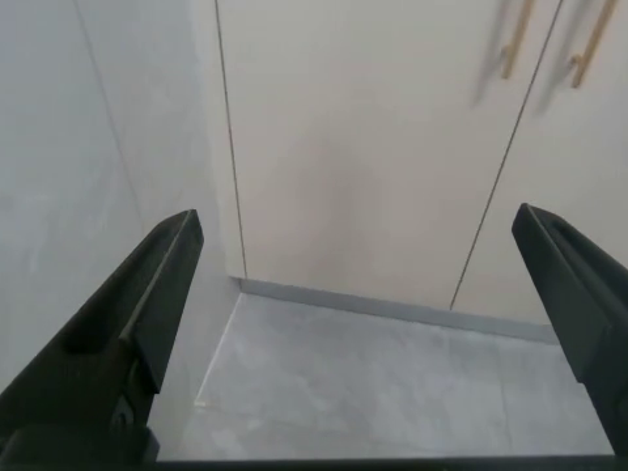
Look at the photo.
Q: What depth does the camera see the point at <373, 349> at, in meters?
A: 0.849 meters
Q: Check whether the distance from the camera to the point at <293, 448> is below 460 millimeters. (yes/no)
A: no
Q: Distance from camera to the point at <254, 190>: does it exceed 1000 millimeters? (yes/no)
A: no
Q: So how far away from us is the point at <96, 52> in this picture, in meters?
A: 0.379 meters
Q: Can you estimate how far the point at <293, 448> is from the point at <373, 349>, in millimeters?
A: 244 millimeters
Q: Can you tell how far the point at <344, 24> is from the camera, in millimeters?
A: 503 millimeters
